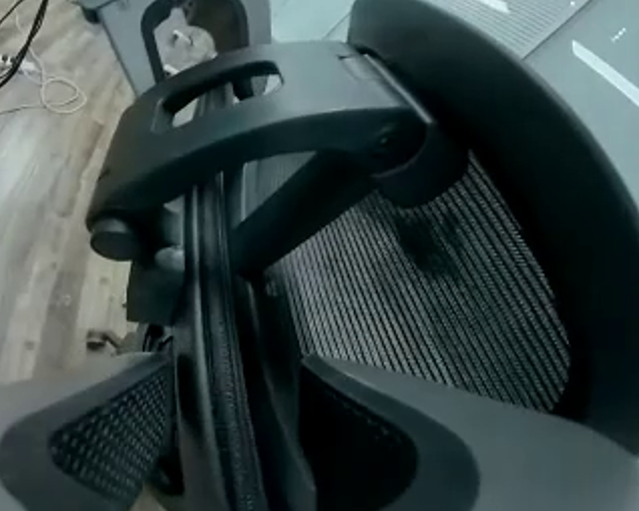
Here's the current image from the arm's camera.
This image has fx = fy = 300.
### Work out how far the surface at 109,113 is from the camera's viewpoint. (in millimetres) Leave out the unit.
1391

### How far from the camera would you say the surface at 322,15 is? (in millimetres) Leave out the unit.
1979

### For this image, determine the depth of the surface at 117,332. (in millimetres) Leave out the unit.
982

